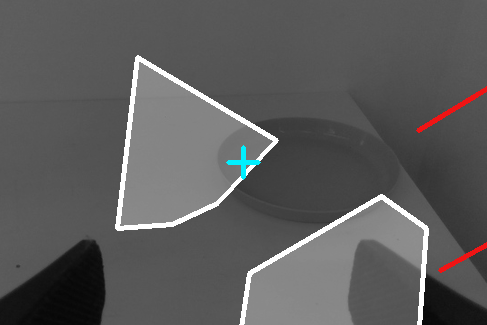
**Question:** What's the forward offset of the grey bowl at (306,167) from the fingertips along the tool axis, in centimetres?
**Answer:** approximately 31 cm

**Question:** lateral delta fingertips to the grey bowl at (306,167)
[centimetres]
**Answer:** 10 cm to the right

